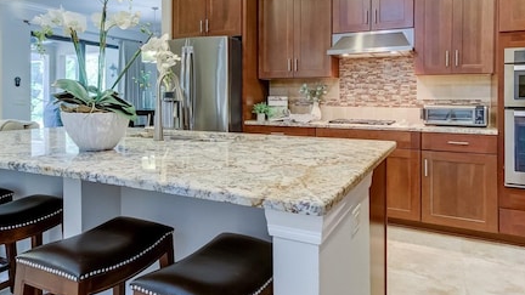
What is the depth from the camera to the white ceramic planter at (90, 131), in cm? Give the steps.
Edge pixels: (61, 119), (129, 121)
Physical size across the line of sight: about 28.8 cm
Apparent size = sqrt((129 - 61)^2 + (121 - 119)^2) = 68 px
Focal length: about 380 px
Distance = focal length * physical size / apparent size = 380 * 28.8 / 68 = 160.9 cm
